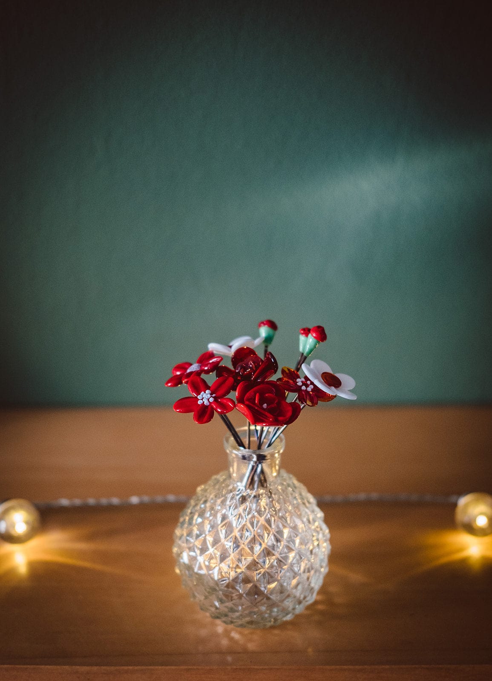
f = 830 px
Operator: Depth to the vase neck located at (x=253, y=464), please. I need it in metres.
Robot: 0.419 metres
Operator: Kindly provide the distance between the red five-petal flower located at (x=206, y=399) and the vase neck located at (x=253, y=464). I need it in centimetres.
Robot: 5.4 centimetres
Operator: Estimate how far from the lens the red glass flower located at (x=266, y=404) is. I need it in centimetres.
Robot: 37.5 centimetres
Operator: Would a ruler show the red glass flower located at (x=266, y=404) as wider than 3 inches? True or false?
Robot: False
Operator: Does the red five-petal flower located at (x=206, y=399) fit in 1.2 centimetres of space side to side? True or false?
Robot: False
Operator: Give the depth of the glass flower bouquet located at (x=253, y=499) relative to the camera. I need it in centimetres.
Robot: 42.5 centimetres
